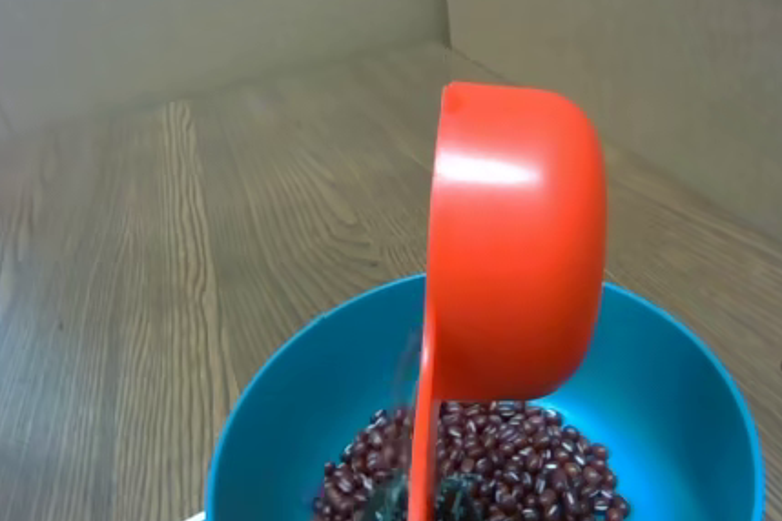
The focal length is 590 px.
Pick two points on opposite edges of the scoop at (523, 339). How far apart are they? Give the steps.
True size: about 2.7 cm
Edge pixels: (423, 332), (587, 344)
Apparent size = sqrt((587 - 423)^2 + (344 - 332)^2) = 164 px
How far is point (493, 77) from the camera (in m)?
0.743
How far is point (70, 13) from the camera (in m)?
0.760
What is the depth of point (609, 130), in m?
0.560
